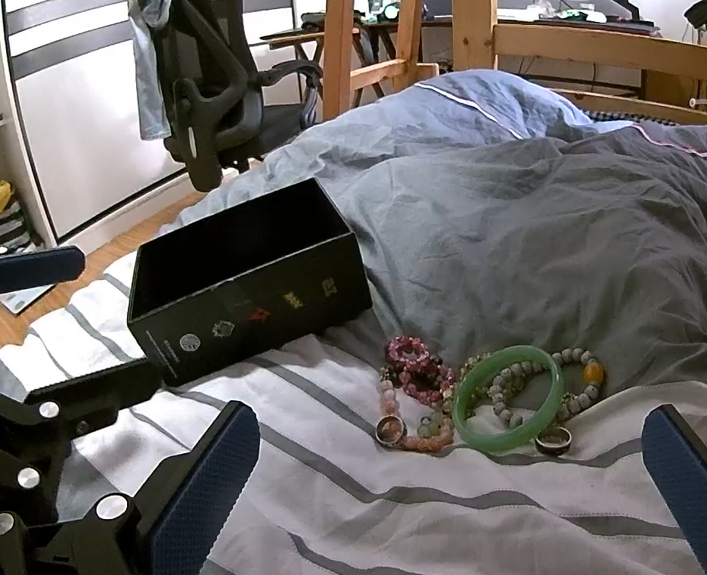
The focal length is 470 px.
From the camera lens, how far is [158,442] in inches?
9.28

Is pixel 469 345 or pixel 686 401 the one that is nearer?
pixel 686 401

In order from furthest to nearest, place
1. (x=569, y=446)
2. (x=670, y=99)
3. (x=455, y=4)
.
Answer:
(x=670, y=99)
(x=455, y=4)
(x=569, y=446)

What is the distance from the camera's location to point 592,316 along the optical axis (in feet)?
0.888

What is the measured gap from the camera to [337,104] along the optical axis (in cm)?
85.4

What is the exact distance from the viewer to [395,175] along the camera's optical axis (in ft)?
1.508

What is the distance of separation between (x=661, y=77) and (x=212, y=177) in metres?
1.748

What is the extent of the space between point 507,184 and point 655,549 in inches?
14.58

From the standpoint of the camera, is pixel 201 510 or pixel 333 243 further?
pixel 333 243

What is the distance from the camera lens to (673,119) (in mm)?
734

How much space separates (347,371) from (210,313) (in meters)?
0.102

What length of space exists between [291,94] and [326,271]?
2.649 metres

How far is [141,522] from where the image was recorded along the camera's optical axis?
73mm

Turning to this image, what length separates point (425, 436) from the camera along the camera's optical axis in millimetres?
283

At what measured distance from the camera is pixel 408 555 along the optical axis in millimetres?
188

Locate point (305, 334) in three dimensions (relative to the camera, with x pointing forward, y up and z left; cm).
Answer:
(34.7, -3.4, 3.6)

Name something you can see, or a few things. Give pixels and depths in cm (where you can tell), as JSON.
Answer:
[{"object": "green bangle", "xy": [510, 408]}, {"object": "open black box", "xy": [249, 293], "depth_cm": 31.4}, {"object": "pale bead bracelet", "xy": [578, 383]}, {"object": "office chair", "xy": [203, 73], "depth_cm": 146.6}, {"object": "rumpled grey duvet", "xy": [604, 232], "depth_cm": 30.8}]

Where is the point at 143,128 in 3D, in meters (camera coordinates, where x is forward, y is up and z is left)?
(1.415, 0.520, 0.735)
